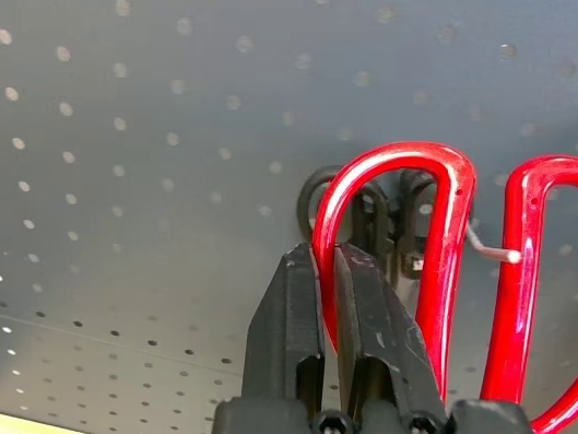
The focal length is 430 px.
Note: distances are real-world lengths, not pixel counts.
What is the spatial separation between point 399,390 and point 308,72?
0.14 m

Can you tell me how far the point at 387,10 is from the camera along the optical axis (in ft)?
0.53

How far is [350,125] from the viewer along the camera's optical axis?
18.6 centimetres

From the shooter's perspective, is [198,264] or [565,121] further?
[198,264]

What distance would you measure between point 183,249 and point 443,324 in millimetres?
155

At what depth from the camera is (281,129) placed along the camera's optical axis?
19.0 cm

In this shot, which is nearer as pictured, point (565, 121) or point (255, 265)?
point (565, 121)

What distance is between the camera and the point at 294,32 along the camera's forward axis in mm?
168

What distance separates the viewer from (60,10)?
0.17 meters

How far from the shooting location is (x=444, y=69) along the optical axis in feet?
0.56

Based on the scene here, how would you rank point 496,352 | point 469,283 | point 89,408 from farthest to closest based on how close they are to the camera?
point 89,408 → point 469,283 → point 496,352

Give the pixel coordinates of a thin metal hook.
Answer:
(491, 253)

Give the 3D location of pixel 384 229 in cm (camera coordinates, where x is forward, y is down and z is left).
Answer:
(17.2, 0.5, -3.8)

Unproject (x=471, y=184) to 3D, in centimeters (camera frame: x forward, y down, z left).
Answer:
(11.1, -0.8, -4.7)

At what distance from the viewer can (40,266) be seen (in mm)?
248

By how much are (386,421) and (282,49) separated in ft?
0.48

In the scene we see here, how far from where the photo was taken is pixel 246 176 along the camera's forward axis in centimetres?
20.4

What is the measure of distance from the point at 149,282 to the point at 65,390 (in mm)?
141
